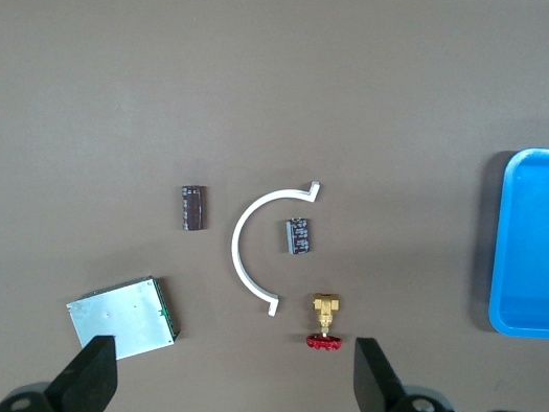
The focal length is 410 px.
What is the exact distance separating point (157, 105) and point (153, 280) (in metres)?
0.247

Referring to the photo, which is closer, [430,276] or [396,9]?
[396,9]

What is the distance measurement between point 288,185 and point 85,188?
0.966ft

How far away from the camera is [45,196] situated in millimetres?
579

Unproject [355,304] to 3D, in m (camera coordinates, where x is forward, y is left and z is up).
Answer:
(0.600, -0.118, -0.145)

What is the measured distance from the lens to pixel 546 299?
600mm

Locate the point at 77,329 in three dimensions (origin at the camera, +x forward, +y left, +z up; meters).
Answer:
(0.560, 0.278, -0.175)

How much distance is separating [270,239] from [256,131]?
15.7 centimetres

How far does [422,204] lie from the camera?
1.925 ft

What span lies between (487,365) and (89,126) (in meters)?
0.684

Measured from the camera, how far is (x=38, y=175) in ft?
1.888

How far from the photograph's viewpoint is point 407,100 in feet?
1.877

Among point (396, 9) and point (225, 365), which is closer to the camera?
point (396, 9)

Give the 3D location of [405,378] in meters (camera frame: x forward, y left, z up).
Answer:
(0.612, -0.196, -0.259)

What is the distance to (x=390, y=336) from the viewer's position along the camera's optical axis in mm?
606

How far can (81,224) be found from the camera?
0.583m

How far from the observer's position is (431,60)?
22.33 inches

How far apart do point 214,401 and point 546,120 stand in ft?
2.070

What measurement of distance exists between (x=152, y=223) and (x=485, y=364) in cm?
53.8

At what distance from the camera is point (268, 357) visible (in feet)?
1.991

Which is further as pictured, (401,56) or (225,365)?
(225,365)
